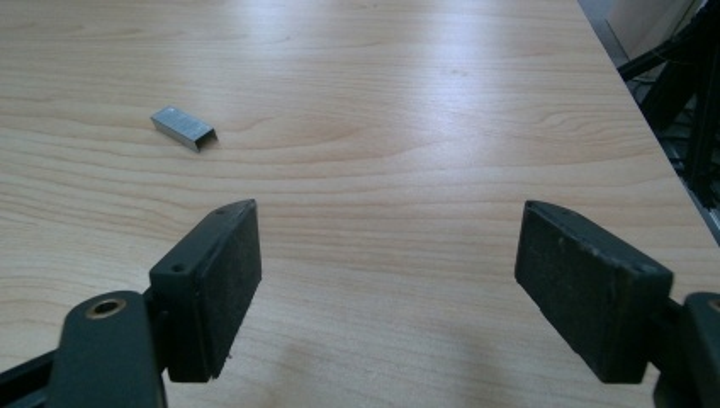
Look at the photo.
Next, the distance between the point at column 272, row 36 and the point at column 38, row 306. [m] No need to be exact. Roughly 0.21 m.
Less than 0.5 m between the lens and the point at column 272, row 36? yep
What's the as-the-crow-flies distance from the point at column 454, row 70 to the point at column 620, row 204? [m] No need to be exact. Roughly 0.12 m in a straight line.
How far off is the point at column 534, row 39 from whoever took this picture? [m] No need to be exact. It's about 0.25 m away.
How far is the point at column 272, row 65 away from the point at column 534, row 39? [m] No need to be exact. Roughly 0.18 m in a straight line.
